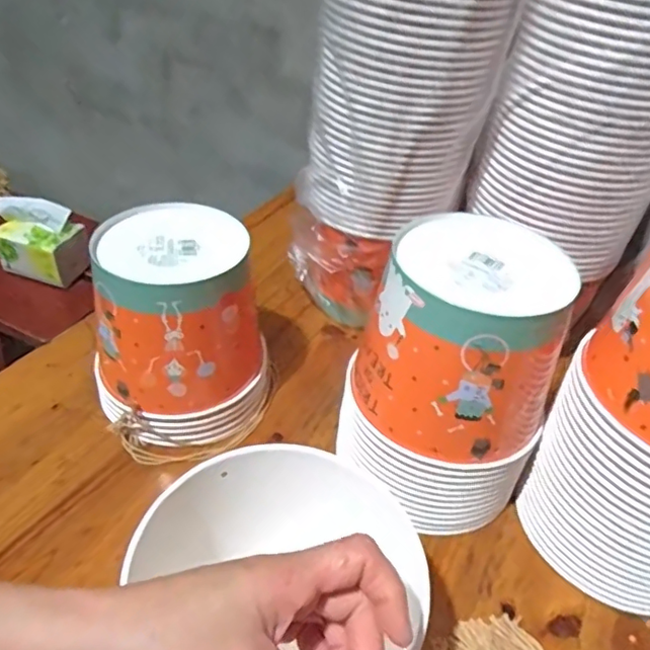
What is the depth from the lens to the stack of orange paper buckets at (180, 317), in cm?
53.7
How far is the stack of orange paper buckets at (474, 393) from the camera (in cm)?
47.3
